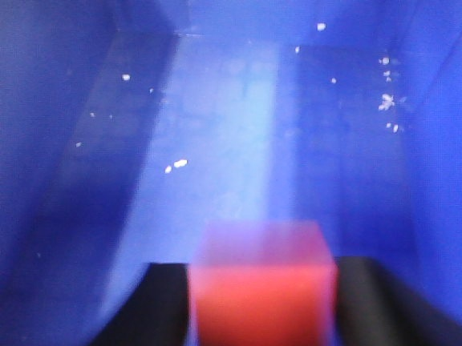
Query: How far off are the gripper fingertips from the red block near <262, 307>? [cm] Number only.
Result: 2.6
